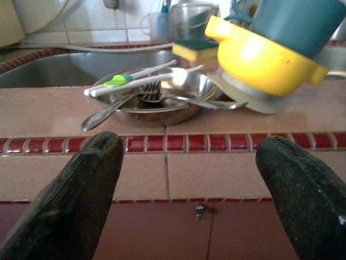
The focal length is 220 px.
ok so the spot at (169, 177) and the spot at (91, 119), which one is further away from the camera in this shot
spot at (169, 177)
What is the true 3D distance from the spot at (228, 249) to the spot at (136, 73)? Report lengths in millimetres. Number only.
341
Not the pixel distance, the real one: how far is the spot at (91, 119) from the spot at (252, 121)? Report lengths in millimetres. Number only.
156
